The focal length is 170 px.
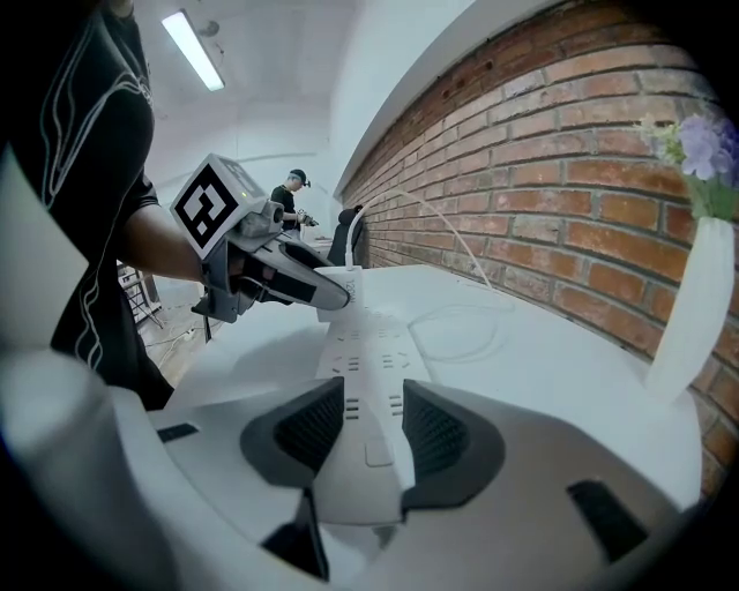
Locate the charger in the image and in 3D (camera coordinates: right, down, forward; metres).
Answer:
(343, 284), at (-0.029, -0.012, 0.188)

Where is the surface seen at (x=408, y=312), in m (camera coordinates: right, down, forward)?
(0.066, 0.030, 0.297)

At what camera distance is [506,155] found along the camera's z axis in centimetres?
27.8

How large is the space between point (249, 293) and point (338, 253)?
146.2 centimetres

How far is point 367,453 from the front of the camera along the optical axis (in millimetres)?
88

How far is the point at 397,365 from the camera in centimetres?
13.9

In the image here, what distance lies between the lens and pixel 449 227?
52.4 centimetres

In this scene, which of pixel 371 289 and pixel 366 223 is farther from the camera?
pixel 366 223

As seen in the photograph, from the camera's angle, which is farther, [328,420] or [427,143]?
[427,143]

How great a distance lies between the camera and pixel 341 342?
160 millimetres

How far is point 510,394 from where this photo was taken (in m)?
0.13

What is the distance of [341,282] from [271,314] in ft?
0.63

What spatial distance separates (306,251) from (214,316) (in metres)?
0.14

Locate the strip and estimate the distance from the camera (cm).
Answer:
[367,380], 12.9 cm

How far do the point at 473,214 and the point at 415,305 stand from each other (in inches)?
13.21

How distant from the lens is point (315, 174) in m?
2.30

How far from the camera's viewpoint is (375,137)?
0.81 meters

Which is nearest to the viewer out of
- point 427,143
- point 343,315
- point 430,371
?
point 430,371

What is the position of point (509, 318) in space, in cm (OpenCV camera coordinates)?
(24.5, 4.0, 25.7)
